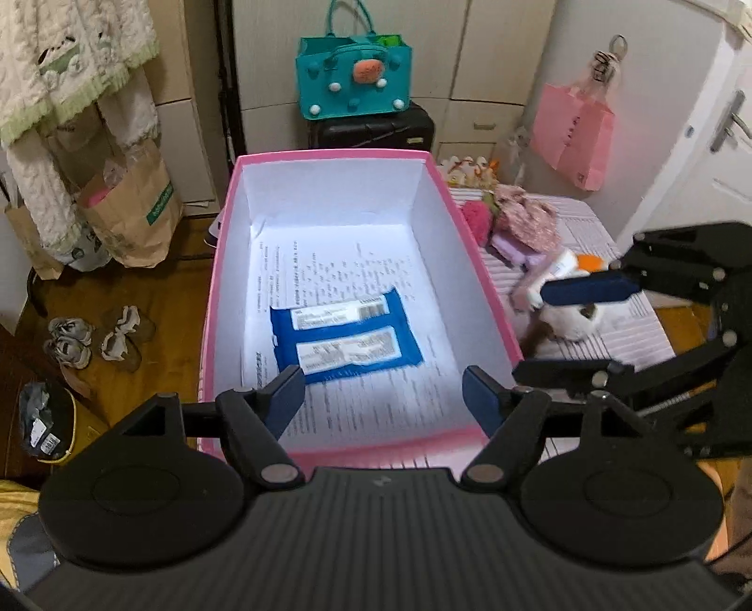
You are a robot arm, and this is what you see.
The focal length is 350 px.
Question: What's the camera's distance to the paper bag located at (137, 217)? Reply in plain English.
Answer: Looking through the camera, the paper bag located at (137, 217) is about 82.9 centimetres away.

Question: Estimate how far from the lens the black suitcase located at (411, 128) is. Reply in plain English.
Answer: The black suitcase located at (411, 128) sits 90.6 centimetres from the camera.

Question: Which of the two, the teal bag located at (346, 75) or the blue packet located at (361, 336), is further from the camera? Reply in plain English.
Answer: From the camera's viewpoint, the farther of the teal bag located at (346, 75) and the blue packet located at (361, 336) is the teal bag.

